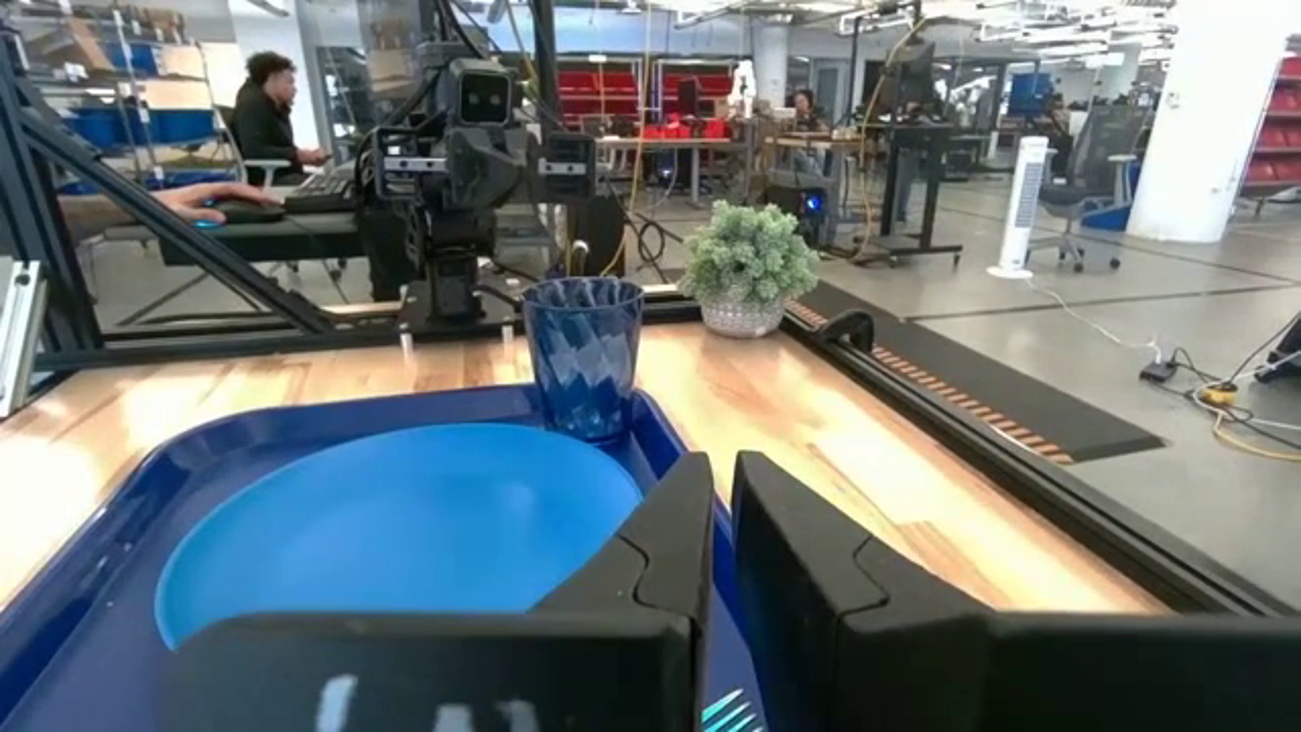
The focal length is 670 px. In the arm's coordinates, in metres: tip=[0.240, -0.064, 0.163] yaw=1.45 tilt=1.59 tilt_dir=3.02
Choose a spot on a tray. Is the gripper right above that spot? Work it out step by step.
Tray: pixel (84, 651)
Going straight down, the gripper lands: below the image
Error right in the image ≈ -0.274 m
Error up in the image ≈ 0.145 m
Image right, in the arm's axes = (cos(yaw), sin(yaw)) = (cos(1.45), sin(1.45)) = (0.121, 0.993)
Image up, in the arm's axes = (-sin(yaw), cos(yaw)) = (-0.993, 0.121)
Move = error right · image right + error up · image up = -0.274 · (0.121, 0.993) + 0.145 · (-0.993, 0.121) = (-0.177, -0.255) m
Goal = tip + move = (0.240, -0.064) + (-0.177, -0.255) = (0.063, -0.319) m
Distance to move = √((-0.177)² + (-0.255)²) = 0.310 m
Lined up (within 0.02 m)? 0.310 ≥ 0.02, so no
